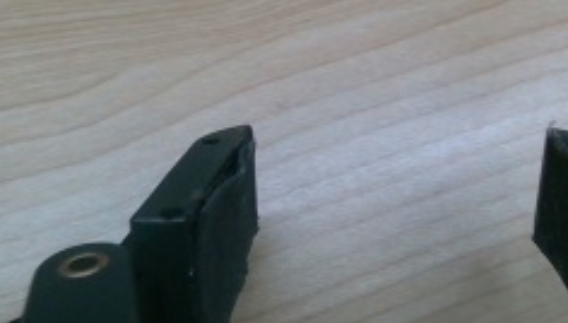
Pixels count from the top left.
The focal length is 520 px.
Question: Say the depth of point (222, 78). In m, please. Reply in plain English.
Answer: Estimated at 0.134 meters.

Question: What distance is point (128, 87) from the camera at (m)? Reply in plain English.
Answer: Looks like 0.133 meters.

Question: Quick sanity check: point (32, 251) more than 0.2 meters out from the camera? Yes or no?
Answer: No

